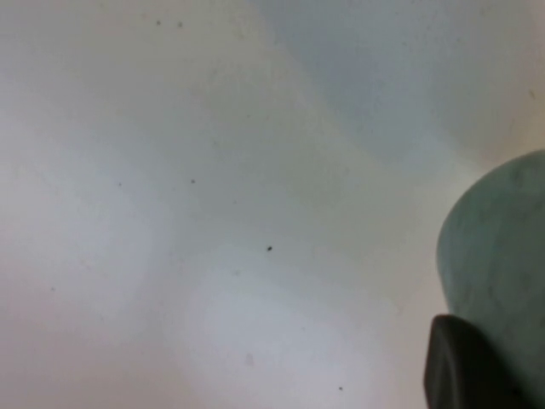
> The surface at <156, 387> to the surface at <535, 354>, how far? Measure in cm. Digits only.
17.8
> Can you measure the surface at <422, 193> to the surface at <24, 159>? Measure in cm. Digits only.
13.3
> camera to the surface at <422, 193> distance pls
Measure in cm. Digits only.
18.0
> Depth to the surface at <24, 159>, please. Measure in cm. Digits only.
16.8
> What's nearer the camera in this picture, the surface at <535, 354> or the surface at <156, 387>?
surface at <535, 354>
